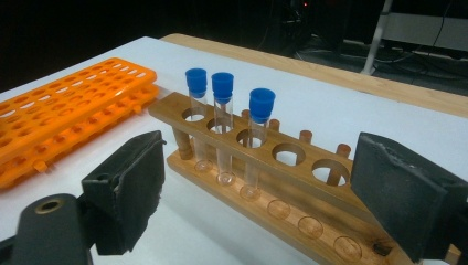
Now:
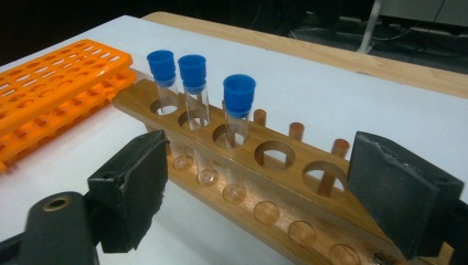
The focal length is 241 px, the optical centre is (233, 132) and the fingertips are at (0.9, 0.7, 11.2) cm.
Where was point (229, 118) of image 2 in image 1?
[251, 124]
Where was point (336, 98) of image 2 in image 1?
[339, 113]
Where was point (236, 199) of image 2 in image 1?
[252, 197]
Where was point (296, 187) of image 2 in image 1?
[306, 177]
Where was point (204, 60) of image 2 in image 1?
[232, 76]
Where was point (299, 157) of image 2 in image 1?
[309, 156]
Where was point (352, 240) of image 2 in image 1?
[354, 233]
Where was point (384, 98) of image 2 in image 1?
[384, 114]
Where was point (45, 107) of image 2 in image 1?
[82, 116]
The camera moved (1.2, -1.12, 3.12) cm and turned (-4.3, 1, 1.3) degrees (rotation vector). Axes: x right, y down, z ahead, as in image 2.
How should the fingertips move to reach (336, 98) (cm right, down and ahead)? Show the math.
Match in image 1: (339, 113)
Lens distortion: small
Corrected for the turn = (339, 113) rotated by (4.3, -1, -1.3) degrees = (334, 93)
Parallax in y = 93 - 98 = -5 px, too small to triangulate
Depth ≈ 29.9 cm
Right of the camera = (x - centre x) * depth / focal length = (336 - 233) * 29.9 / 241 = 12.8 cm
Down from the camera = (y - centre y) * depth / focal length = (98 - 132) * 29.9 / 241 = -4.2 cm
Offset = (right, down, depth) - fingertips = (12.8, -4.2, 29.9) - (0.9, 0.7, 11.2) = (11.9, -4.9, 18.7) cm
Is that point where the fingertips would close? no
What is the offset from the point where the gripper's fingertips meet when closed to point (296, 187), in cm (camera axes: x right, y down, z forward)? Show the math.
Match in image 1: (306, 177)
Lens distortion: small
Corrected for the turn = (306, 177) rotated by (4.3, -1, -1.3) degrees = (301, 157)
Parallax in y = 157 - 187 = -30 px
Pixels from centre = 157 - 132 = 25 px
Depth = (focal length * move down - pixels from centre * move ahead) / parallax = (241 * (-1.12) - 25 * 3.12) / (-30) = (-269.92 - 78) / (-30) = -347.92 / (-30) = 11.6 cm
Right of the camera = (x - centre x) * depth / focal length = (296 - 233) * 11.6 / 241 = 3.0 cm
Down from the camera = (y - centre y) * depth / focal length = (187 - 132) * 11.6 / 241 = 2.6 cm
Offset = (right, down, depth) - fingertips = (3.0, 2.6, 11.6) - (0.9, 0.7, 11.2) = (2.1, 1.9, 0.4) cm
Is that point where the fingertips would close? no
